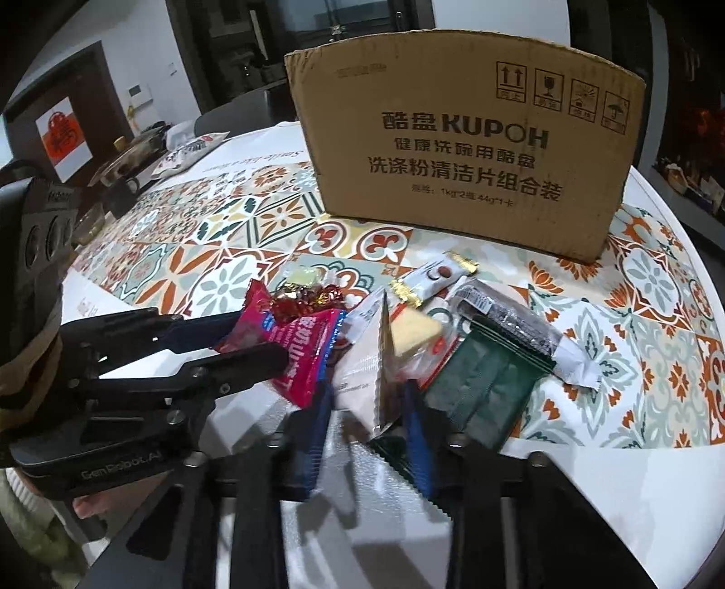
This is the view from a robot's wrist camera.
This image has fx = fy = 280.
<question>distance from camera to the pale silver pouch at (x=363, y=363) (millimeters)? Number only.</question>
<answer>117</answer>
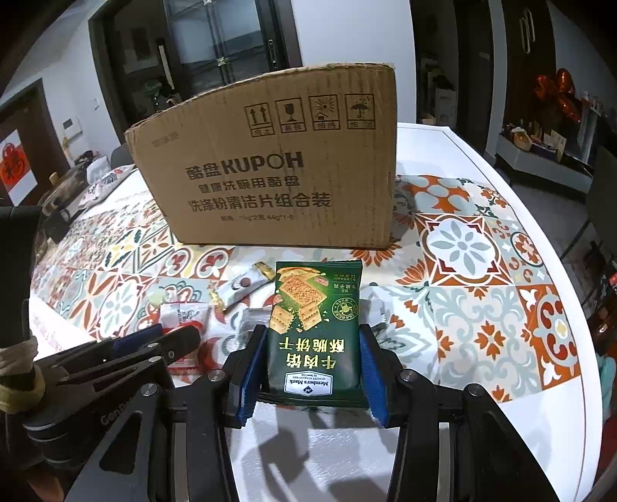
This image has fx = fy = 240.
<question>distance from camera to the spot at pixel (x=358, y=217) (millimeters)? Number only.</question>
<answer>180</answer>
